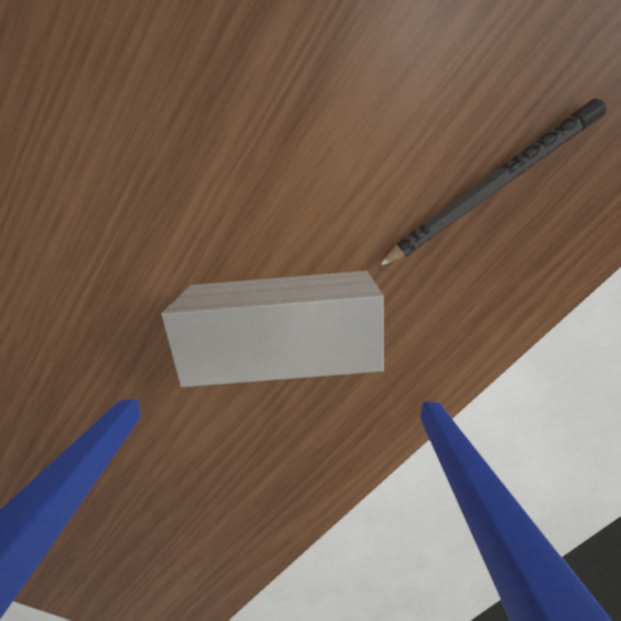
Query: what depth is the surface at (604,121) at
Answer in cm. Leave out the unit.
Result: 13.5
Query: What's the range from the camera to the pencil at (499,177) (cm)? Leave out the unit.
Result: 13.5
Query: Guess how far the block at (276,328) is from the lens. Answer in cm. Leave out the unit.
Result: 12.7
Query: Say the depth of the surface at (240,559). Answer in cm. Leave out the unit.
Result: 23.3
Query: Please tell me the depth of the surface at (342,170) as seen from the camera. Answer in cm. Leave out the unit.
Result: 14.0
Query: What depth does the camera see the surface at (456,611) at (cm)? Leave out the unit.
Result: 26.3
Query: How far away from the viewer does the surface at (478,562) sit (cm)? Leave out the unit.
Result: 24.1
Query: Depth to the surface at (37,286), please. Answer in cm. Leave out the unit.
Result: 15.6
